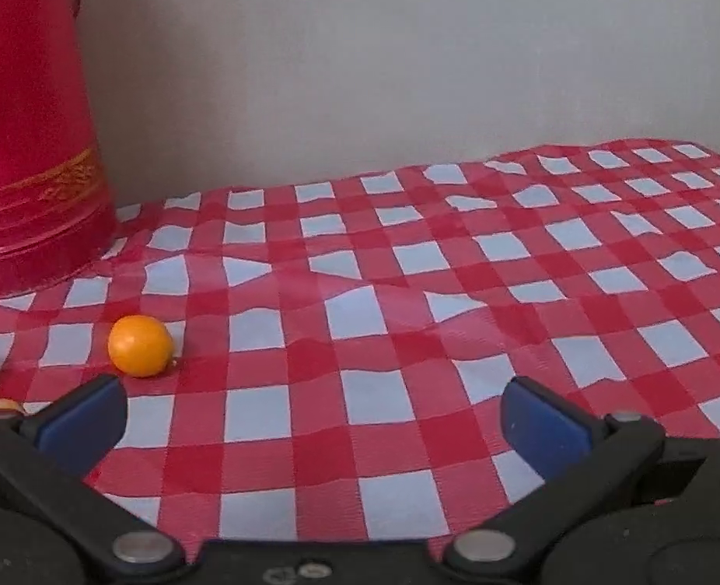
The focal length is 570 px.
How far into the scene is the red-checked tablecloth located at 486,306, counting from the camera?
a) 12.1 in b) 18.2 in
a
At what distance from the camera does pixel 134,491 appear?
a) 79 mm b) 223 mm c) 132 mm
b
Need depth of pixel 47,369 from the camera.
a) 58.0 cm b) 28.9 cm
b
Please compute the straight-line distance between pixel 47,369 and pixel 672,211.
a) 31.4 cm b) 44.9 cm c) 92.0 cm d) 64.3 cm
b
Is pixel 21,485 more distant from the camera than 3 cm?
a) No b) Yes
b
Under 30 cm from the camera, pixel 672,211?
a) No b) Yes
a
